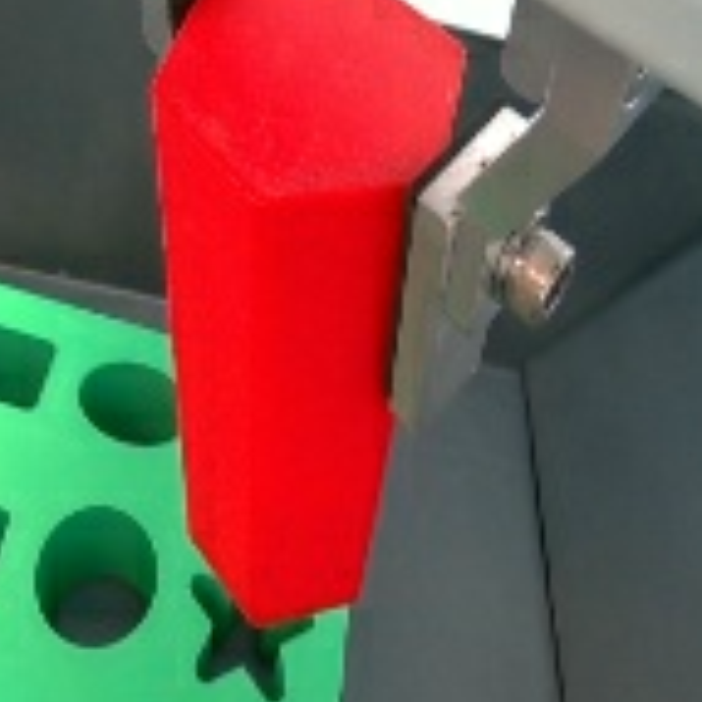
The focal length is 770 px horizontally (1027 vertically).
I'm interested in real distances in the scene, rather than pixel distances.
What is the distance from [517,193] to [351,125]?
29 mm

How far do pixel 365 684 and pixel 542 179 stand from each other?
1.009ft

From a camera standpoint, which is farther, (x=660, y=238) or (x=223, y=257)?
(x=660, y=238)

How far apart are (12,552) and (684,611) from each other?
315 mm

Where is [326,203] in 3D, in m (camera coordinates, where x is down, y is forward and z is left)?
(-0.017, 0.118, 0.004)

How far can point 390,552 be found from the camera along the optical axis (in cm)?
42.2

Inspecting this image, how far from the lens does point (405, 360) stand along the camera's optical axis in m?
0.136

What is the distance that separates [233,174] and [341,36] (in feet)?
0.107

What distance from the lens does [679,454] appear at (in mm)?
416

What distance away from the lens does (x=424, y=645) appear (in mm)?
398

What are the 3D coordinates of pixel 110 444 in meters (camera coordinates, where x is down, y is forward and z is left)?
(0.033, 0.357, 0.115)

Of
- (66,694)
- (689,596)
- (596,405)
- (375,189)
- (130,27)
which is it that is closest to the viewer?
(375,189)

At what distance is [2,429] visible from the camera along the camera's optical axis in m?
0.348

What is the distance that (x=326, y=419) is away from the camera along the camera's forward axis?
147 millimetres

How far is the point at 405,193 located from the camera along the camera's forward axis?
0.121m

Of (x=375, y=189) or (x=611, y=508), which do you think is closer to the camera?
(x=375, y=189)

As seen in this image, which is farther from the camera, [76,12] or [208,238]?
[76,12]

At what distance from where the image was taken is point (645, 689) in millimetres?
373

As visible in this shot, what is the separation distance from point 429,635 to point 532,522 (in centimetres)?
9.0

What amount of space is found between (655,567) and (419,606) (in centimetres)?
11.9

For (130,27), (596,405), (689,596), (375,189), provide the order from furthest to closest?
(596,405) > (130,27) > (689,596) > (375,189)

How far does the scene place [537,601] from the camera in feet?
1.405

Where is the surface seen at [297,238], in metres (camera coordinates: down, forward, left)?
(-0.013, 0.120, 0.009)
